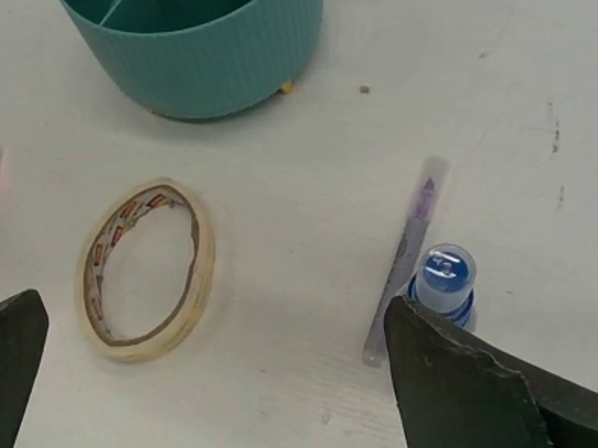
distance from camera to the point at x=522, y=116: 14 in
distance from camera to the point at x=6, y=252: 14 in
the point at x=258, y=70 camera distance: 13 in
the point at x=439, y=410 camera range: 5 in
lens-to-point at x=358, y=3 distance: 16 in
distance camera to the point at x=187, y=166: 14 in
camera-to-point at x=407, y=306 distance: 6 in
